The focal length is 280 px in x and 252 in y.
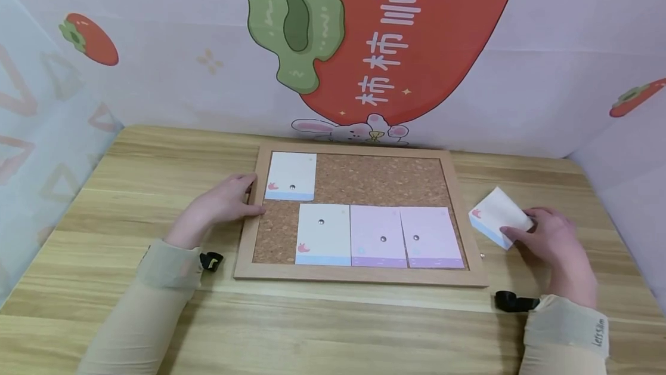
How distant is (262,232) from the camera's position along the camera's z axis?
473 millimetres

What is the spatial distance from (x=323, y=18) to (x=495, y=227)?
47.8 centimetres

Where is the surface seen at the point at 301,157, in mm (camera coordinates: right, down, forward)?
(-64, -68, 570)

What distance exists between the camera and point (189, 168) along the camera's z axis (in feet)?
1.790

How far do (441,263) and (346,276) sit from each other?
0.157 m

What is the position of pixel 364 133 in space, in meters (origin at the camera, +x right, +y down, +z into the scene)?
(0.063, -0.120, 0.564)

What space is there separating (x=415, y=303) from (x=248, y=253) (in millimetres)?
273

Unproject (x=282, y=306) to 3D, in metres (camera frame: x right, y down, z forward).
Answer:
(-0.077, 0.199, 0.426)

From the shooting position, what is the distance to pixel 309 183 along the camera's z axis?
53.4cm

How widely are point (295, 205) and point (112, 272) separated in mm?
314

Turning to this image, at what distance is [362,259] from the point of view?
1.509 feet

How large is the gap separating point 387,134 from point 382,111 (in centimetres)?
6.7

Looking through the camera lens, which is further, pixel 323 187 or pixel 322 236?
pixel 323 187

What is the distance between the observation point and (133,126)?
23.51 inches

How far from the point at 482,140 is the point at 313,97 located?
0.384 metres

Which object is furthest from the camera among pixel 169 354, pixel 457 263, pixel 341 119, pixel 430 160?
pixel 430 160

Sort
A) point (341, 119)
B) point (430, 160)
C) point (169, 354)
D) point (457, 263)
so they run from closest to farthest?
point (169, 354)
point (457, 263)
point (341, 119)
point (430, 160)

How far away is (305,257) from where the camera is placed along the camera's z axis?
1.488ft

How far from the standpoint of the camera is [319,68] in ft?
1.430

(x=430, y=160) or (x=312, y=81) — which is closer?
(x=312, y=81)

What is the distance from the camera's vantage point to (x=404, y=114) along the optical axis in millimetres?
515

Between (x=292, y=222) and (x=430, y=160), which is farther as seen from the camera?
(x=430, y=160)

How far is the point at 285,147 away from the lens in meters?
0.581
